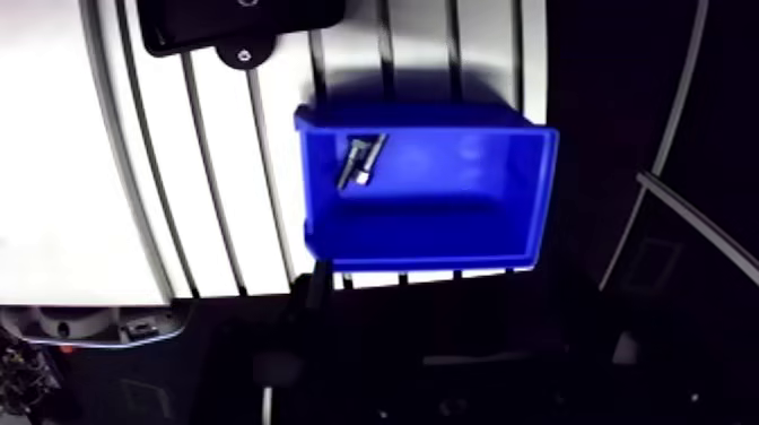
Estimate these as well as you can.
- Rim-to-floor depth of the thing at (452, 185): 2.9 in
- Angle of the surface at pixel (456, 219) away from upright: 6 degrees
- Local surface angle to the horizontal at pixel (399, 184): 2 degrees
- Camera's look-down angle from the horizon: 62 degrees
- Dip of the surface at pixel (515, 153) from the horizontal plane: 89 degrees
